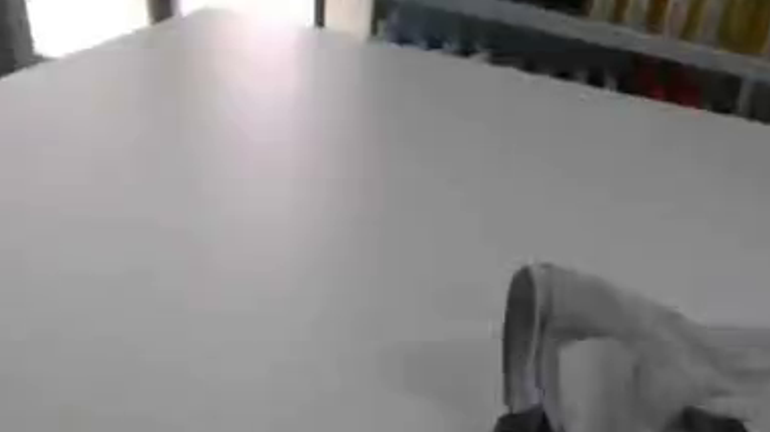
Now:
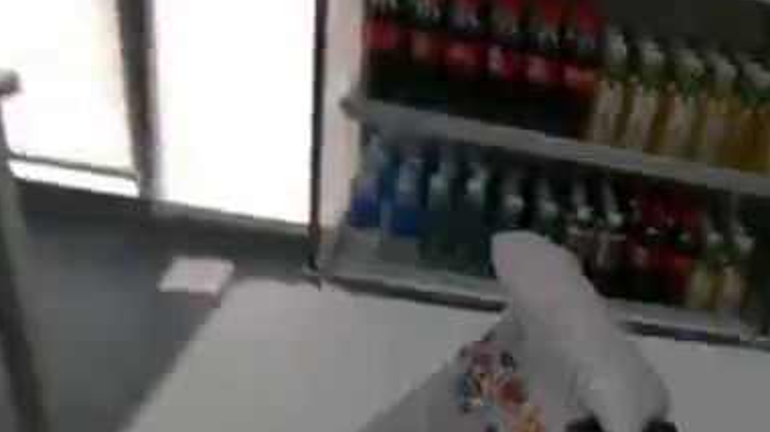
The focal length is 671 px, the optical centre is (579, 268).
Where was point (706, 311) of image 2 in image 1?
hidden
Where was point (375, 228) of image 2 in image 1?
hidden
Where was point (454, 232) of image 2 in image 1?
hidden
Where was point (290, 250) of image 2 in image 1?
hidden
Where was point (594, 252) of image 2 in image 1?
hidden
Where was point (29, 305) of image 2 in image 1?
hidden
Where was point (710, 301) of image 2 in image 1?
hidden
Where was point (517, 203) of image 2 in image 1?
hidden
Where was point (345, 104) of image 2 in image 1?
out of view
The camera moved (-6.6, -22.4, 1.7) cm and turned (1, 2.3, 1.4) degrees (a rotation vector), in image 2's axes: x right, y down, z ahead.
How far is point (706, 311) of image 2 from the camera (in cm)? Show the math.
In image 1: hidden, so can't triangulate
Estimated depth ~ 150.0 cm
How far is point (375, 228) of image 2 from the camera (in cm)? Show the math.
In image 1: hidden, so can't triangulate
Estimated depth ~ 135.1 cm
